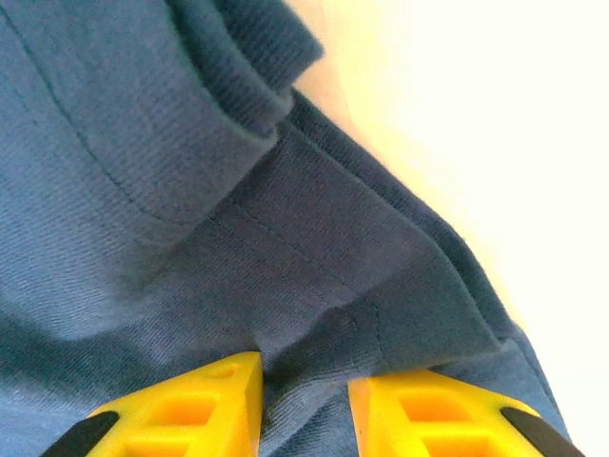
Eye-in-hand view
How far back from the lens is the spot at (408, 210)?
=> 7.1 cm
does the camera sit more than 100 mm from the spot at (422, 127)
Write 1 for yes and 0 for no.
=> 0
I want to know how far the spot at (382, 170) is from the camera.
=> 6.8 cm
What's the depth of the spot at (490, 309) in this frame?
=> 7.8 cm
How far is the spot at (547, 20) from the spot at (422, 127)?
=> 2.2 cm
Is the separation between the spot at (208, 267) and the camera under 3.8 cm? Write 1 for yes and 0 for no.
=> 0
